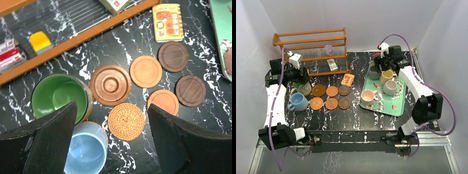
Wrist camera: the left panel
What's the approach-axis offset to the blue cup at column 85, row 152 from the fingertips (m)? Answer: 0.023 meters
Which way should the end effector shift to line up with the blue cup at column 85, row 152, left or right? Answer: left
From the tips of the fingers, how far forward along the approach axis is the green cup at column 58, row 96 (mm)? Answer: 126 millimeters
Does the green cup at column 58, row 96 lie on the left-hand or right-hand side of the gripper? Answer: left
